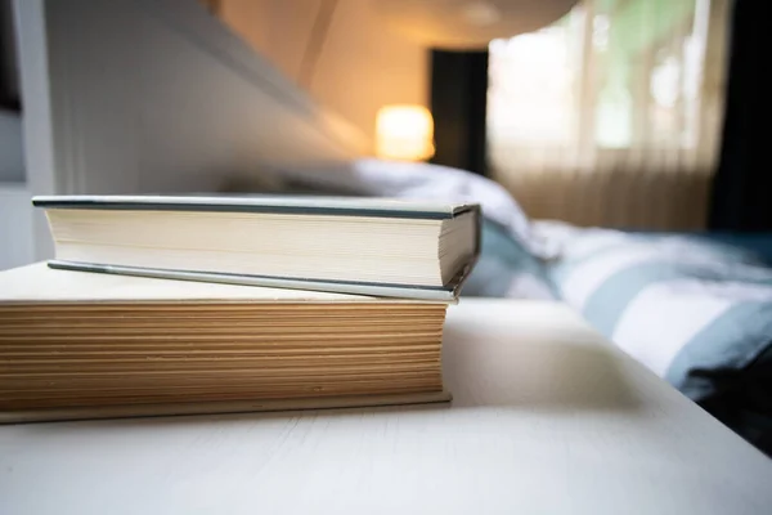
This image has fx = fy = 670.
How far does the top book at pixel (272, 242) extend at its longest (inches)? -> I'd guess 8.3 in.
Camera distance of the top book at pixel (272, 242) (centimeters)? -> The top book at pixel (272, 242) sits about 33.2 cm away.
